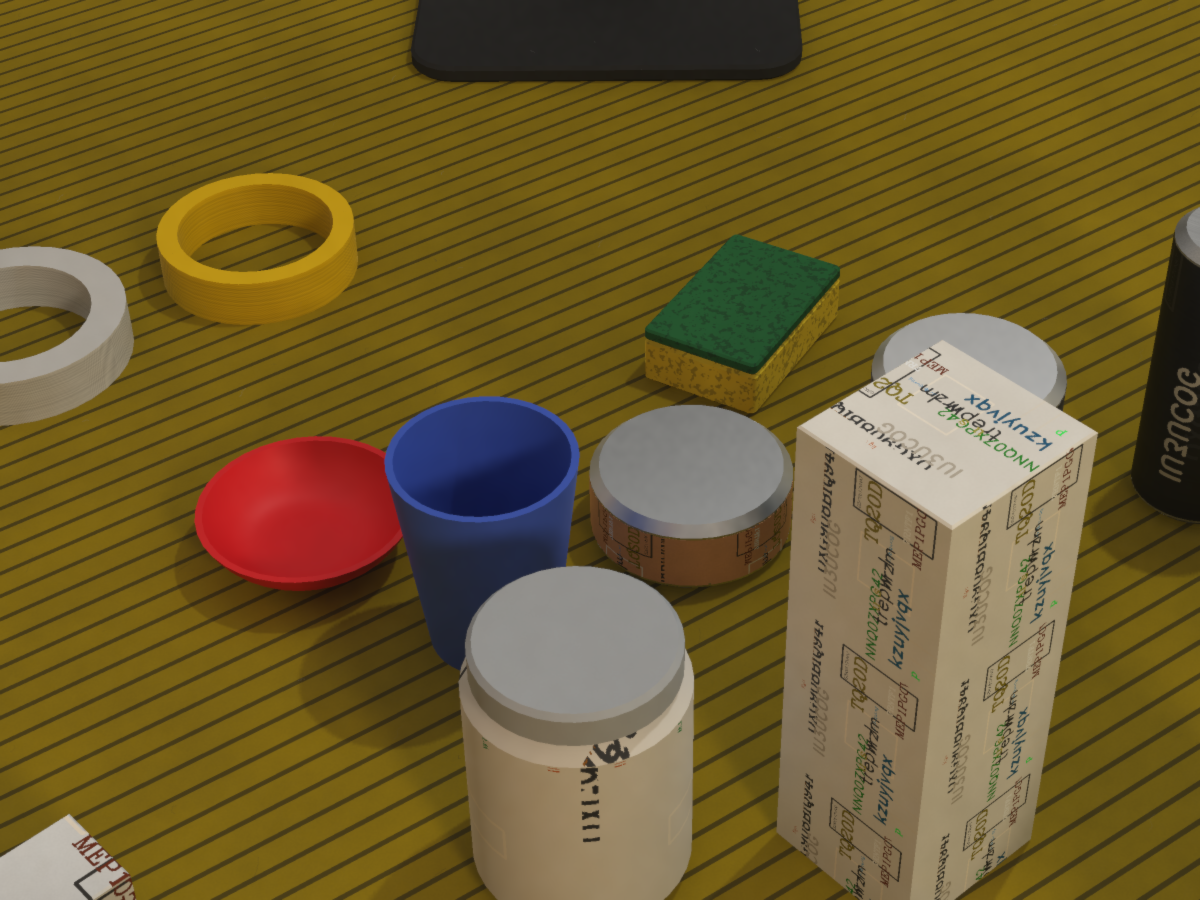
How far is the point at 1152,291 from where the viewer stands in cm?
105.6

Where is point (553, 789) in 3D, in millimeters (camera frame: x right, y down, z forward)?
(-15, 111, 718)

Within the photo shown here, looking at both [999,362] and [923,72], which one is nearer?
[999,362]

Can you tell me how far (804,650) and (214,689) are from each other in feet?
0.848

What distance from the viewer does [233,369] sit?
3.354 feet

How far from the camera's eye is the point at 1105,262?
1075 millimetres

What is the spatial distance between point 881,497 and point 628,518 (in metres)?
0.239

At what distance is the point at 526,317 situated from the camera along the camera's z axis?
104.9cm

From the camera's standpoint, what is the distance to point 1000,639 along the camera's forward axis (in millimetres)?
699

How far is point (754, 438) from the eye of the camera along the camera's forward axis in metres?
0.922

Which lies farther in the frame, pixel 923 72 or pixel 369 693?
pixel 923 72

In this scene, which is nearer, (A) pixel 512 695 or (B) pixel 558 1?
(A) pixel 512 695

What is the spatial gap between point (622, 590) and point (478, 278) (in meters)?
0.362

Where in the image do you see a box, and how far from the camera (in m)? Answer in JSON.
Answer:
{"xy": [926, 624], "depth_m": 0.672}

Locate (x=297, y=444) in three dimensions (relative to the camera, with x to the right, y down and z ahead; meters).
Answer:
(-0.131, -0.002, 0.945)

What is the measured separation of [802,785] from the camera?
2.537ft

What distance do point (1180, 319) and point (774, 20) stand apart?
441 millimetres

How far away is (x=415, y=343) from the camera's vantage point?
1035 mm
